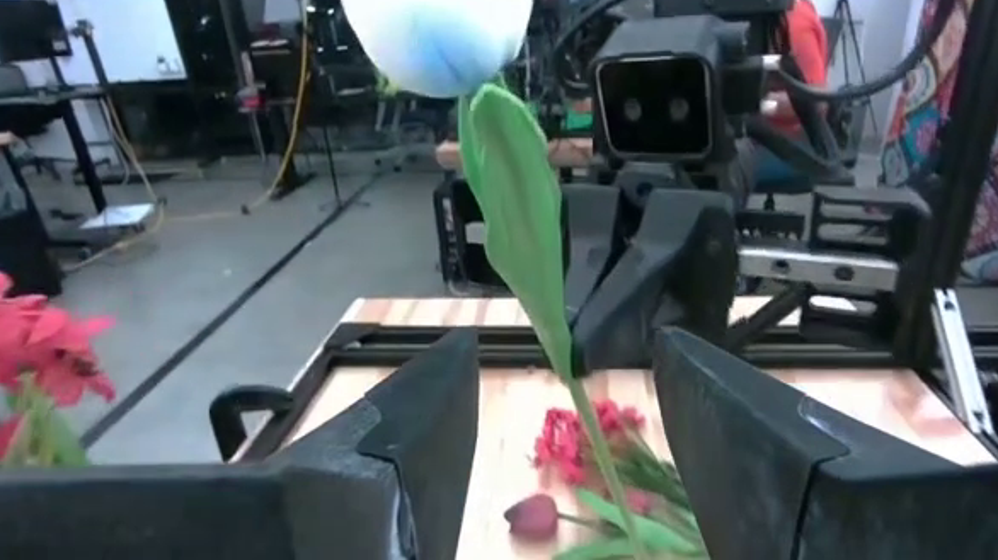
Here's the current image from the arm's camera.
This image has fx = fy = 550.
In the pointing direction, the distance still to close between the jaws and the white tulip located at x=436, y=0 is 13 millimetres.
The maroon tulip located at x=532, y=516 sits 436 millimetres from the gripper's fingertips.
The lateral offset of the white tulip located at x=436, y=0 from the gripper fingertips is 25 millimetres to the left.
